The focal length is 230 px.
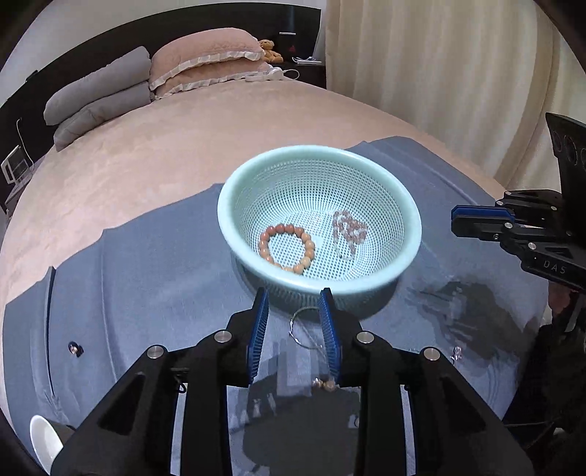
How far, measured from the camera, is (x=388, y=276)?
0.546 ft

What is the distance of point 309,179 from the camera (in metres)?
0.297

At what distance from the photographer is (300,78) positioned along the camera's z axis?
1.201m

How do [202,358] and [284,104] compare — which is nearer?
[202,358]

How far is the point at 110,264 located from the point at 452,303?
45.1 cm

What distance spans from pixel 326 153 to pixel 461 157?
1.852 ft

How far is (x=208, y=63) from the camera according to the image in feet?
2.685

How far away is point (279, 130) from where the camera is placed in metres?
0.483

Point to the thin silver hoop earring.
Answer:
(306, 328)

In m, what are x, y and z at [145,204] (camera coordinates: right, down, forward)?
(-0.236, -0.054, 0.307)

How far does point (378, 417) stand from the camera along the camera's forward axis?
0.042 metres

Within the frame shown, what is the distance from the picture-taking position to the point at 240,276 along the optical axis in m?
0.241

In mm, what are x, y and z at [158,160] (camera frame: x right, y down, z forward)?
(-280, -163, 395)

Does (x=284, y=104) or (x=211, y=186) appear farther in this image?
(x=284, y=104)

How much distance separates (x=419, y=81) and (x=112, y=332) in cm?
134.1

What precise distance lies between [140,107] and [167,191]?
0.841m

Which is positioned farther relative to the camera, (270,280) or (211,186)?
(211,186)

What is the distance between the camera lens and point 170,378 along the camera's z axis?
60 millimetres
